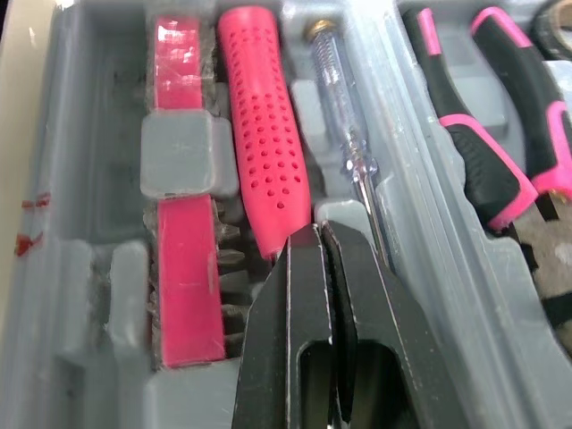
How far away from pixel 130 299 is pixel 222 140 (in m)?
0.055

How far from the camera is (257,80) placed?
120 millimetres

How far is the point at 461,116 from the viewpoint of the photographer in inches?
4.79

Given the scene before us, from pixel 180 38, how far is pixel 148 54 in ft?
0.042

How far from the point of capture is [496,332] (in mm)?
94

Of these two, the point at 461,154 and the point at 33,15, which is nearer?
the point at 461,154

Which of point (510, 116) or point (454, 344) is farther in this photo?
point (510, 116)

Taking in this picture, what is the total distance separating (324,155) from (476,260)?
2.23 inches

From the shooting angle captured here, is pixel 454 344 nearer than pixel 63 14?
Yes

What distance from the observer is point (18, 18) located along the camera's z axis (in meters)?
0.147

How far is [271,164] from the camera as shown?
109 millimetres

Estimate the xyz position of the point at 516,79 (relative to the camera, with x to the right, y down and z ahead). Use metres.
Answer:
(0.091, -0.052, 0.136)

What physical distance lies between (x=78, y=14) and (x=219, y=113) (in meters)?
0.066

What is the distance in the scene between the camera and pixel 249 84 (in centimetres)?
12.0

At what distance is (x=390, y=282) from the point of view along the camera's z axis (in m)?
0.066

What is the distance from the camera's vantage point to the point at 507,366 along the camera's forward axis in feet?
0.298

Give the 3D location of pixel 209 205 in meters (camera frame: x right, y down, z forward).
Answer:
(-0.022, -0.002, 0.104)

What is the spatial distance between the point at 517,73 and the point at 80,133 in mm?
162

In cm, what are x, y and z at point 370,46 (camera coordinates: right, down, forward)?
(3.2, -6.2, 13.0)

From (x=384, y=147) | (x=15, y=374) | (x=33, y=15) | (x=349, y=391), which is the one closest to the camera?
(x=349, y=391)

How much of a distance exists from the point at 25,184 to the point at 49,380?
2.65 inches

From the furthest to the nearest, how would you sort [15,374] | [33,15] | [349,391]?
[33,15]
[15,374]
[349,391]

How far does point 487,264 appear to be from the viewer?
3.94 inches
